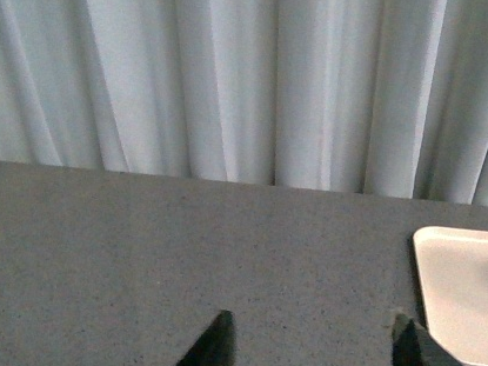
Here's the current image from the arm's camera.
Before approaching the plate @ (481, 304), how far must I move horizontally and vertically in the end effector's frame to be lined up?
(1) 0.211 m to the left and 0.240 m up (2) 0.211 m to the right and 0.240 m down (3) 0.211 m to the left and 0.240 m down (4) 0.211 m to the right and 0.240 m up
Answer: (2)
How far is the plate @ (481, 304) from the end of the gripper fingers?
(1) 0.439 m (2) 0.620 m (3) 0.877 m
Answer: (1)
